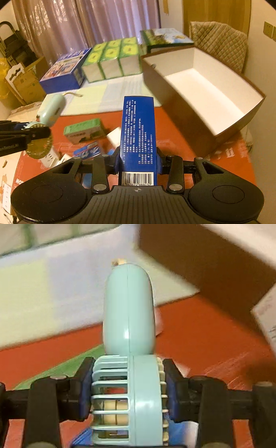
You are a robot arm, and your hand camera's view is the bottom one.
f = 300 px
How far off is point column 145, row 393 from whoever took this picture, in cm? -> 11.4 cm
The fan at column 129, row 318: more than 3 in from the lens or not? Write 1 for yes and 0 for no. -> 1
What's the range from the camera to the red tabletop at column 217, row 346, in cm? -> 39.3 cm
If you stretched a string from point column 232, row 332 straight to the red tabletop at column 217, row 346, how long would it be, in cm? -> 3.6 cm
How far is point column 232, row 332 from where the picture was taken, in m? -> 0.408 m
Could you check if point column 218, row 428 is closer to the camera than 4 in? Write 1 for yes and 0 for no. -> 1
